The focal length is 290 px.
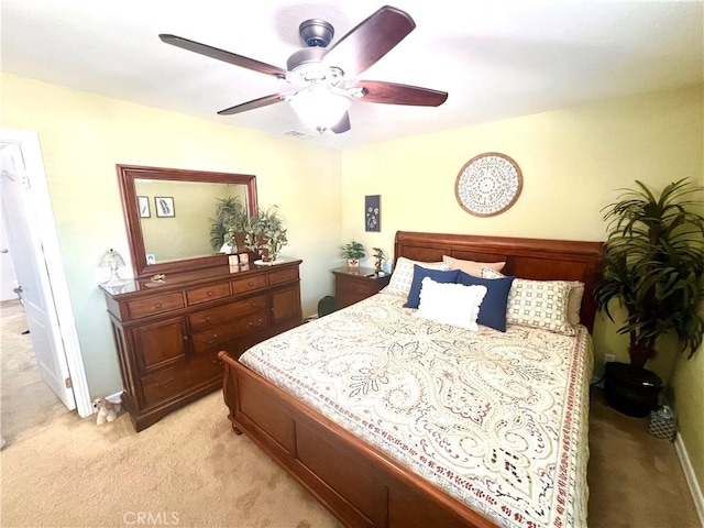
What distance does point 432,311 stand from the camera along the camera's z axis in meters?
2.40

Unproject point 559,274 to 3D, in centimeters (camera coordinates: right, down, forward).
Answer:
(181, 9, 251)

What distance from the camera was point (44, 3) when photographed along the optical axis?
117 centimetres

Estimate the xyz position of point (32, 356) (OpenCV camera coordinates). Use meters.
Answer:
(-3.50, 1.02, 3.14)

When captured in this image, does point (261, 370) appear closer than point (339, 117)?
No

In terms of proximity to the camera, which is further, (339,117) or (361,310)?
(361,310)

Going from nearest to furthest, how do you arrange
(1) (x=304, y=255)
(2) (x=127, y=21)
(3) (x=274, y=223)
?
(2) (x=127, y=21)
(3) (x=274, y=223)
(1) (x=304, y=255)

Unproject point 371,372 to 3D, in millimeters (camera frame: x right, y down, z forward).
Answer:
(110, 621, 1644)

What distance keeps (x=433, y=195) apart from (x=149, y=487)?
335 centimetres

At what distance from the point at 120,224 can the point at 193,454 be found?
181cm

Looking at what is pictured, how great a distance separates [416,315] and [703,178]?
2.22m

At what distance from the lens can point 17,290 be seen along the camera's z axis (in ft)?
8.16

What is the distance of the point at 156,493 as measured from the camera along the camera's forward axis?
1.64m

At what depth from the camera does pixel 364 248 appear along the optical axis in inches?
157

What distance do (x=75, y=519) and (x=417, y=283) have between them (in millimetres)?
2655

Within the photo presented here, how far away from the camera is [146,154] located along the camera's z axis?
7.72ft

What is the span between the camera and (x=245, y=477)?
1738 mm

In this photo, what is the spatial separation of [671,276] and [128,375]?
380 centimetres

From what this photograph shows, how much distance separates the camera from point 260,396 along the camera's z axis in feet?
5.89

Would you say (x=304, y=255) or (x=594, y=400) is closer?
(x=594, y=400)

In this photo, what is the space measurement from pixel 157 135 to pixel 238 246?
1.16m

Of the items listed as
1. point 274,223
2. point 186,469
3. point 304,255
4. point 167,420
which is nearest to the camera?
point 186,469

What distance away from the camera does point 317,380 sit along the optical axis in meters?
1.60
